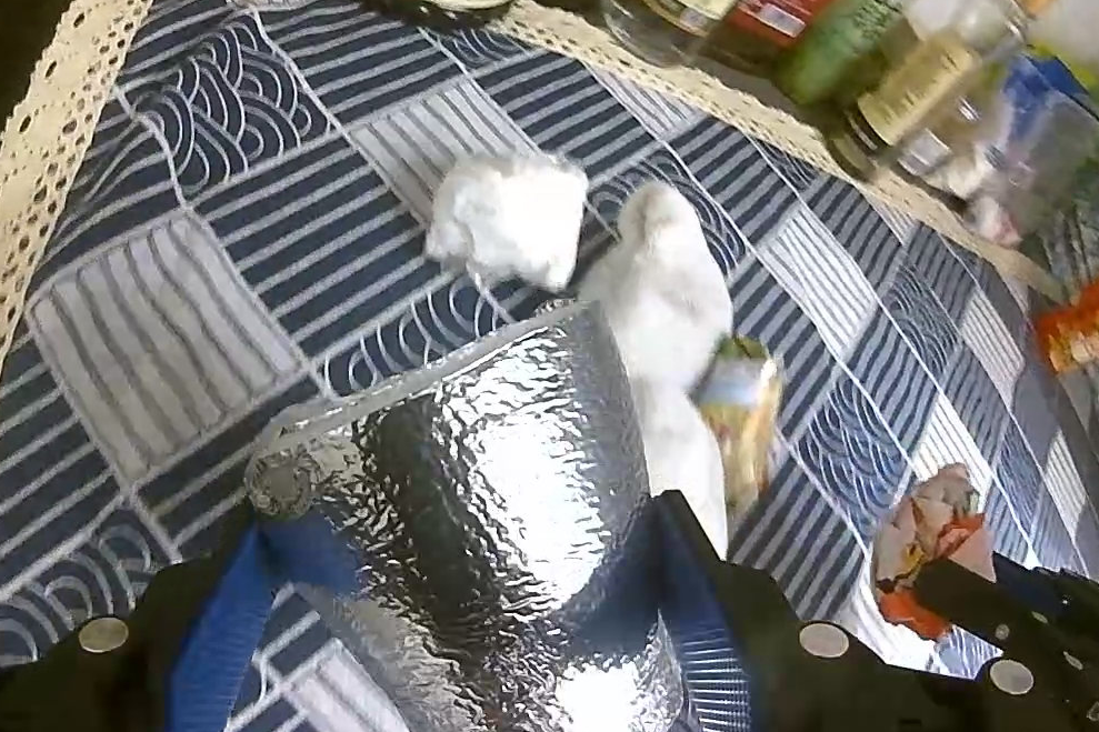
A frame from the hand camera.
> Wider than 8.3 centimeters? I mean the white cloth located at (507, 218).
no
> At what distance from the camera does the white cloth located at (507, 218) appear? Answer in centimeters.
Somewhere near 23.9 centimeters.
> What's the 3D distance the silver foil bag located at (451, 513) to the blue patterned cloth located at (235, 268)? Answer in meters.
It's about 0.167 meters.
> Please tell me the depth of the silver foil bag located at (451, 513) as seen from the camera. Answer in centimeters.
The depth is 9.0 centimeters.
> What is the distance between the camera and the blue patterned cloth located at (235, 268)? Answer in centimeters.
23.0 centimeters from the camera.
